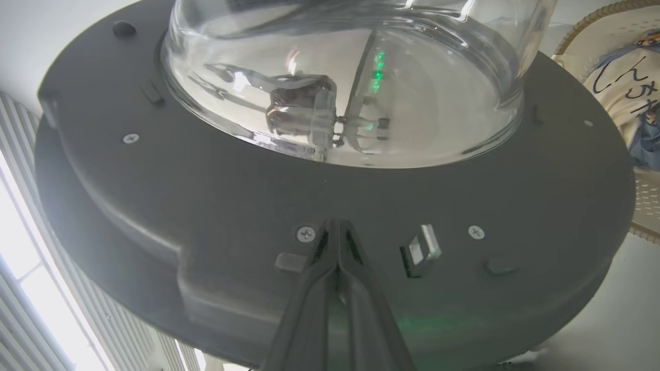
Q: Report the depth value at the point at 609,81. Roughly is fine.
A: 33 centimetres
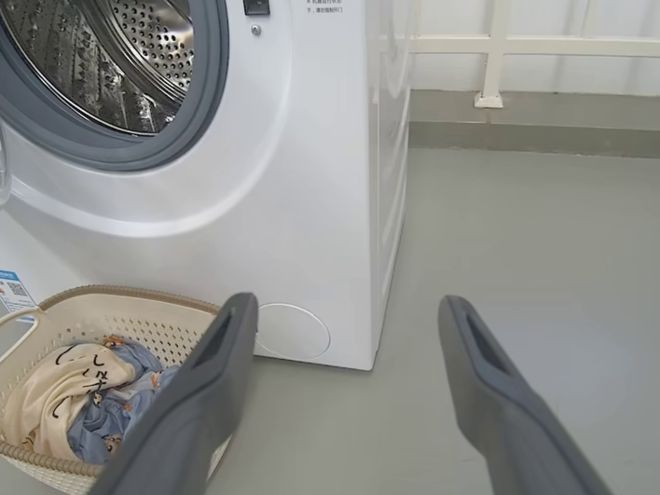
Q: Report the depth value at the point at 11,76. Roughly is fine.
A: 48 centimetres
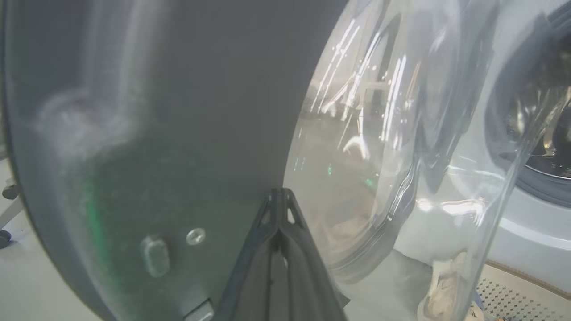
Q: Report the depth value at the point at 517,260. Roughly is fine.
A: 41 centimetres
